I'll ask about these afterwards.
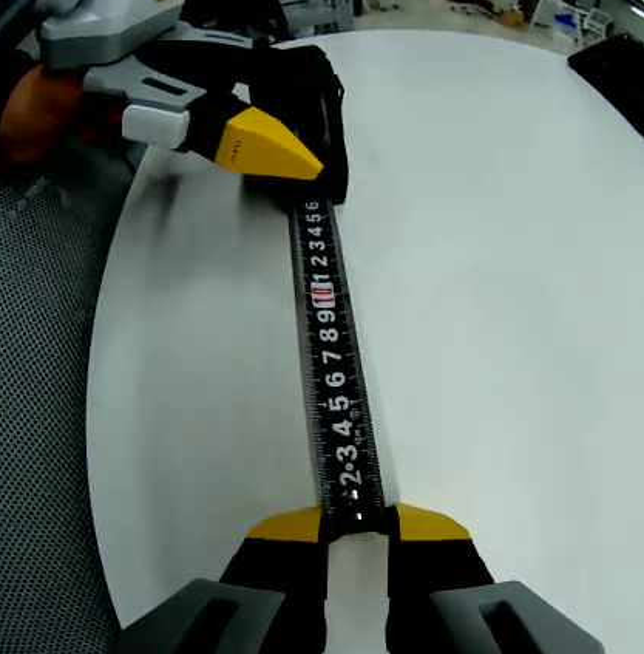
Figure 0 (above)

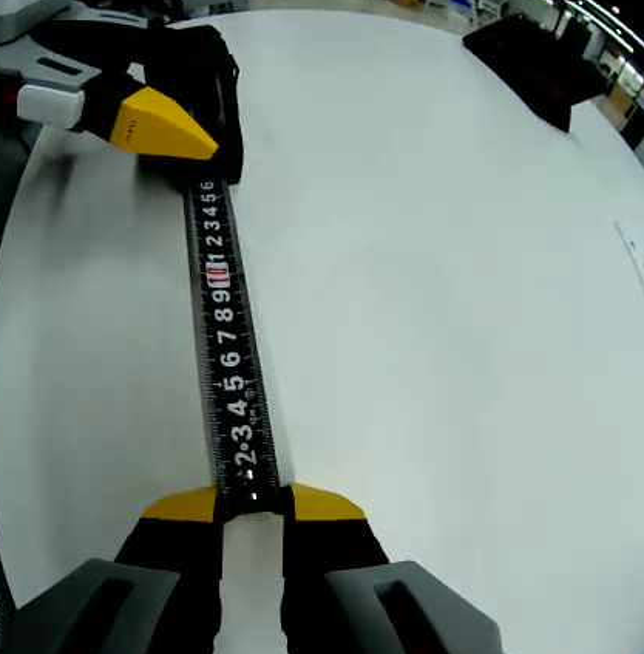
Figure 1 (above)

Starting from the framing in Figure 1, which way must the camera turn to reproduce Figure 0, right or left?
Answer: left
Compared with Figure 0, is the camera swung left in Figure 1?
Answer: no
